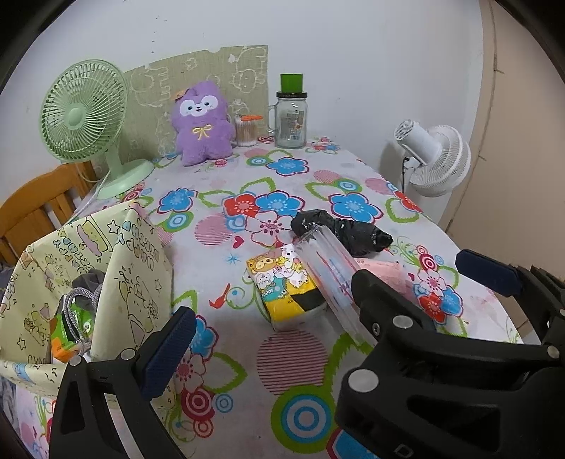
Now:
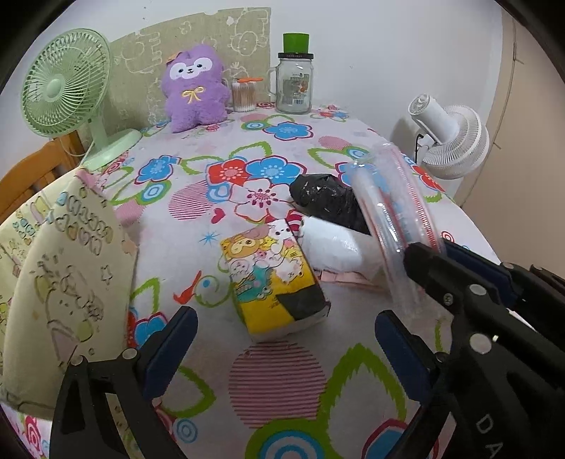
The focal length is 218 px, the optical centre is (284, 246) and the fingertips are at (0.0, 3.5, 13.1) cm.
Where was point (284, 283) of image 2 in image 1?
[295, 287]
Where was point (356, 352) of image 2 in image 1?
[347, 335]
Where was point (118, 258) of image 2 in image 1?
[163, 274]
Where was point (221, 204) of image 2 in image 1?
[239, 232]
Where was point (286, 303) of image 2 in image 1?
[298, 300]
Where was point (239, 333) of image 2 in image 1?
[263, 326]
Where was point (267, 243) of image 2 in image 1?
[281, 261]
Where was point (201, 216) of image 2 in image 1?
[224, 243]
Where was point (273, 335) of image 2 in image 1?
[289, 323]
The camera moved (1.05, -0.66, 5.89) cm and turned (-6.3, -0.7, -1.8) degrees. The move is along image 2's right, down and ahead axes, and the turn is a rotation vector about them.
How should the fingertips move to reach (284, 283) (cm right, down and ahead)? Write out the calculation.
In image 1: (295, 287)
Lens distortion: small
Corrected for the turn = (295, 287) rotated by (6.3, 0.7, 1.8) degrees = (297, 263)
Disparity in y = 263 − 283 = -20 px
Pixels from centre = 263 − 246 = 17 px
Depth = (focal length × move down − pixels from centre × move ahead) ÷ disparity = (218 × (-0.66) − 17 × 5.89) ÷ (-20) = (-143.88 − 100.13) ÷ (-20) = -244.01 ÷ (-20) = 12.2 cm
Right of the camera = (x − centre x) × depth ÷ focal length = (284 − 284) × 12.2 ÷ 218 = 0.0 cm
Down from the camera = (y − centre y) × depth ÷ focal length = (283 − 246) × 12.2 ÷ 218 = 2.1 cm
From the fingertips = (right, down, depth) − fingertips = (0.0, 2.1, 12.2) − (0.0, 3.5, 13.1) = (0.0, -1.4, -0.9) cm
Between the fingers? maybe
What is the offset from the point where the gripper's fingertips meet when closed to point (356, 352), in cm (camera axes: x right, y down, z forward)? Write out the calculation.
In image 1: (347, 335)
Lens distortion: large, but it has little effect on this depth
Corrected for the turn = (347, 335) rotated by (6.3, 0.7, 1.8) degrees = (345, 310)
Disparity in y = 310 − 352 = -42 px
Pixels from centre = 310 − 246 = 64 px
Depth = (focal length × move down − pixels from centre × move ahead) ÷ disparity = (218 × (-0.66) − 64 × 5.89) ÷ (-42) = (-143.88 − 376.96) ÷ (-42) = -520.84 ÷ (-42) = 12.4 cm
Right of the camera ≈ 4.7 cm
Down from the camera ≈ 6.9 cm
From the fingertips = (right, down, depth) − fingertips = (4.7, 6.9, 12.4) − (0.0, 3.5, 13.1) = (4.7, 3.4, -0.7) cm
Between the fingers? no
